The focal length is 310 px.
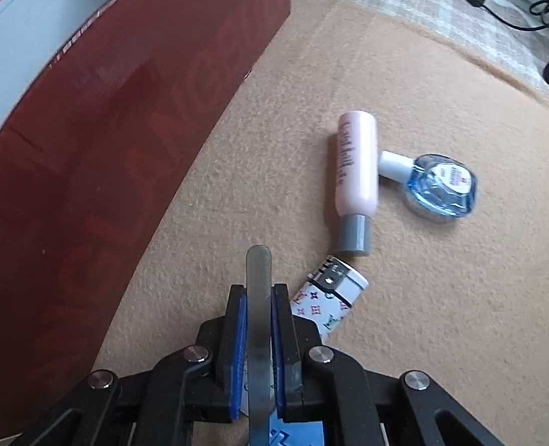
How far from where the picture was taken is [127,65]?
0.089m

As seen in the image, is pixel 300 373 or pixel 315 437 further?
pixel 315 437

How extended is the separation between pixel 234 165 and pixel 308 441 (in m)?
0.142

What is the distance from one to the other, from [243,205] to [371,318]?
3.28 inches

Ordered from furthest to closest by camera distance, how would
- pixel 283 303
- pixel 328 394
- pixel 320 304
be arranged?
pixel 320 304
pixel 283 303
pixel 328 394

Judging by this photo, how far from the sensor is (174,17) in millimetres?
97

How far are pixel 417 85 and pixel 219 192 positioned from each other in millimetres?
146

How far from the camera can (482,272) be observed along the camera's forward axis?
139 millimetres

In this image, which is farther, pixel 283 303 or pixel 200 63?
pixel 200 63

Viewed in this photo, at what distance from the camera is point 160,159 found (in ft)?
0.439

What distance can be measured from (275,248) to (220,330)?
0.201 feet

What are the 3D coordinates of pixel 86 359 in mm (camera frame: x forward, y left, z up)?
(127, 95, -71)

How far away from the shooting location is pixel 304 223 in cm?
15.1

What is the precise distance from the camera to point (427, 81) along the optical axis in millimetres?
177

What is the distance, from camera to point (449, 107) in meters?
0.170

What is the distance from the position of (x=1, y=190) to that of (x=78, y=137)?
0.031 meters

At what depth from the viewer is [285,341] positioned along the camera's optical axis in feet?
0.282

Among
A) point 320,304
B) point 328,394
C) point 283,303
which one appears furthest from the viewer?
point 320,304

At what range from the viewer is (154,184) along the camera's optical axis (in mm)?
137

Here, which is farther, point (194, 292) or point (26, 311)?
point (194, 292)

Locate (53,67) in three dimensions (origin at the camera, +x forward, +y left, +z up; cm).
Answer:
(6.2, 6.1, 4.3)

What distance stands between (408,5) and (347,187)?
210 mm

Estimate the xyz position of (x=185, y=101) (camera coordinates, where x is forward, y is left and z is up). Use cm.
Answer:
(13.3, 4.1, 5.7)
